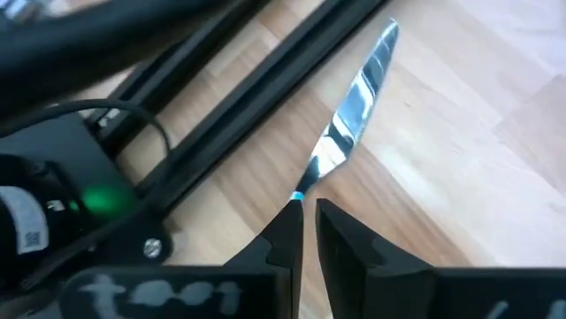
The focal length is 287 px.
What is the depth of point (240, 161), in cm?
17.6
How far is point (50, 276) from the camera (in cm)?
13.4
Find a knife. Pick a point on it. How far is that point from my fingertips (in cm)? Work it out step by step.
Where the fingertips would meet: pixel (312, 212), depth ≈ 11.0 cm
Knife: pixel (354, 106), depth ≈ 16.3 cm
Forward = object depth − fingertip depth = 16.3 − 11.0 = 5.3 cm
Right of the fingertips ≈ 3.0 cm
Down from the fingertips ≈ -5.1 cm
Distance = √(forward² + right² + down²) = √(5.3² + 3.0² + (-5.1)²) = 7.9 cm
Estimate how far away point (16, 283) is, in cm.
12.1
